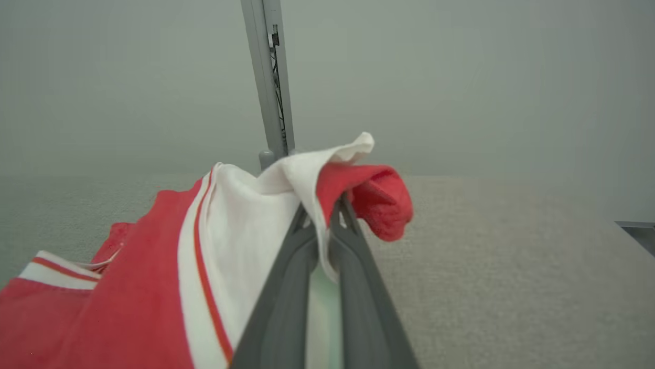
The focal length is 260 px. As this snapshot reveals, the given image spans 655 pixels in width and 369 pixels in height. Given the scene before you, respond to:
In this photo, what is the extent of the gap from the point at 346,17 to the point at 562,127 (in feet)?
1.65

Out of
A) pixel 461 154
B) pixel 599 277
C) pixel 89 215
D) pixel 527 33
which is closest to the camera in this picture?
pixel 599 277

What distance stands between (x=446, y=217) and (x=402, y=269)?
87 mm

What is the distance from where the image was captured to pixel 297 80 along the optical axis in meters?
0.50

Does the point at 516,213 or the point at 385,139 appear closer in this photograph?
the point at 516,213

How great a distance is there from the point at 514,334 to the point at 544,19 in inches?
20.10

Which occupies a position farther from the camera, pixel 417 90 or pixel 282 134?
pixel 282 134

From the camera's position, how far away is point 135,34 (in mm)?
456

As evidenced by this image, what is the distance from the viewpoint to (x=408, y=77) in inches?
19.11

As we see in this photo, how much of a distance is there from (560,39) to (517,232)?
415 millimetres

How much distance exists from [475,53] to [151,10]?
0.58m

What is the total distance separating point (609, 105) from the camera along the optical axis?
486 millimetres

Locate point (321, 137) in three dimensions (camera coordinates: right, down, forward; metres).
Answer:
(-0.014, -0.106, 0.576)

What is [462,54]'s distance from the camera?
454 millimetres

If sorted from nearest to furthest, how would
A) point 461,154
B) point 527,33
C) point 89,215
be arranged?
point 89,215 → point 527,33 → point 461,154

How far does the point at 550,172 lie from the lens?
0.59 m

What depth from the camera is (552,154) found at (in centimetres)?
56.4

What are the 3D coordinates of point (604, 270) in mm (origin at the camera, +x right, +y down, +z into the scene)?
(243, 76, 211)

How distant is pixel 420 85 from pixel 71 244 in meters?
0.56

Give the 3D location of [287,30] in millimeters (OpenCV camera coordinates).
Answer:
(-71, -275, 448)

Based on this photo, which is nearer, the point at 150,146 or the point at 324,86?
the point at 324,86

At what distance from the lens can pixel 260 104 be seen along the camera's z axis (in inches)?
21.13

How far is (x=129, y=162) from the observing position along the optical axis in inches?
24.99
